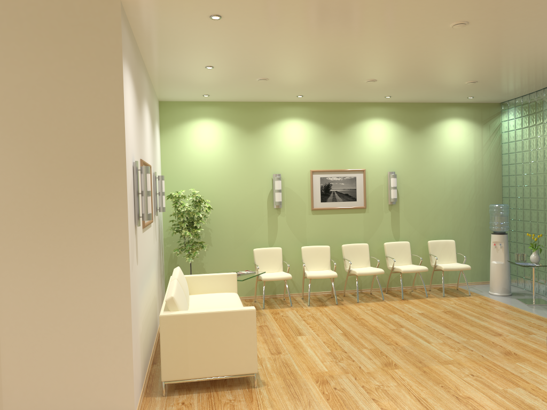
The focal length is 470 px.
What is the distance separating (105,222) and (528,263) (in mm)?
6320

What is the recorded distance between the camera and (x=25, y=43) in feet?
11.8

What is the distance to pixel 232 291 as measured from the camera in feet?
20.7

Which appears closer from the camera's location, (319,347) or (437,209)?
(319,347)

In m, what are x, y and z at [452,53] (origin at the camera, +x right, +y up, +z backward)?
(2.05, 1.74, -5.42)

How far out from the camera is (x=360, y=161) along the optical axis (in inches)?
328

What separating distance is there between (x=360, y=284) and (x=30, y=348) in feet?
19.2

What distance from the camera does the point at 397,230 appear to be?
27.8 feet

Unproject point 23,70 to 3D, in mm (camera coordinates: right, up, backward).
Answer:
(-1902, 1025, -3600)

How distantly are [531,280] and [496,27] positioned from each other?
5.07 metres

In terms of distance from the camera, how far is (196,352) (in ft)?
14.1

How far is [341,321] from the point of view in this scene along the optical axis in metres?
6.54

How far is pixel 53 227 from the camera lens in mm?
3660

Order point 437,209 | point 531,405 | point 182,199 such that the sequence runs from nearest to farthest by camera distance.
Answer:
point 531,405, point 182,199, point 437,209

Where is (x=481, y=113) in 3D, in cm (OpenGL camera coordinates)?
(381, 168, -870)

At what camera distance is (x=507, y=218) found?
780 centimetres

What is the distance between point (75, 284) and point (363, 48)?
12.2ft

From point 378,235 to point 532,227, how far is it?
8.34ft

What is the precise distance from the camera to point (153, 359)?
5248 millimetres

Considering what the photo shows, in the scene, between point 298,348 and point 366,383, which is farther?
point 298,348

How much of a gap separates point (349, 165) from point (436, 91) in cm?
185

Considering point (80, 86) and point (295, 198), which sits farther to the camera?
point (295, 198)

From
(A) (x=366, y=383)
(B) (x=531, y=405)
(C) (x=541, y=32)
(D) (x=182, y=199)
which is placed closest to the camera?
(B) (x=531, y=405)
